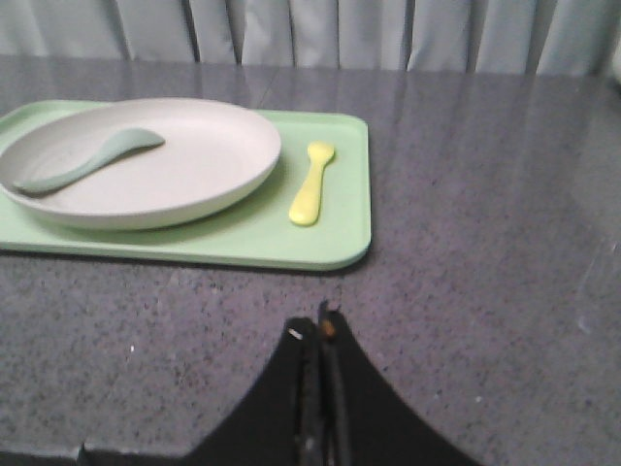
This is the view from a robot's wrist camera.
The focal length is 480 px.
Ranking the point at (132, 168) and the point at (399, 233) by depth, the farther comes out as the point at (132, 168).
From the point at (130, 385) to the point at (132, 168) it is two hundred twenty-nine millimetres.
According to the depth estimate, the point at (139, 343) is two hundred fifty-nine millimetres from the camera.
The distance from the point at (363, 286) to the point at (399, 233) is sixty-eight millimetres.
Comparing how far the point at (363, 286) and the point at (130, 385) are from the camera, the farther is the point at (363, 286).
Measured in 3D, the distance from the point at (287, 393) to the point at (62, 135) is four hundred thirty-five millimetres.
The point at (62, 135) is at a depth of four hundred thirty-nine millimetres.
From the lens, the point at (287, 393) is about seventy-nine millimetres away.
